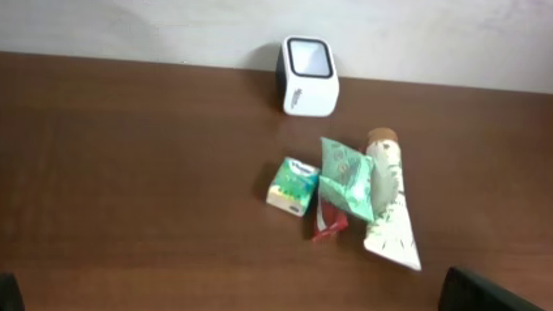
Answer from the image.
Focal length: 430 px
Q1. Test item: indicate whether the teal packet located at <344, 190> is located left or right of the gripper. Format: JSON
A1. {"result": "right"}

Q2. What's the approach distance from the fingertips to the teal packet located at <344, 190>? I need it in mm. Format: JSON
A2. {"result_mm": 360}

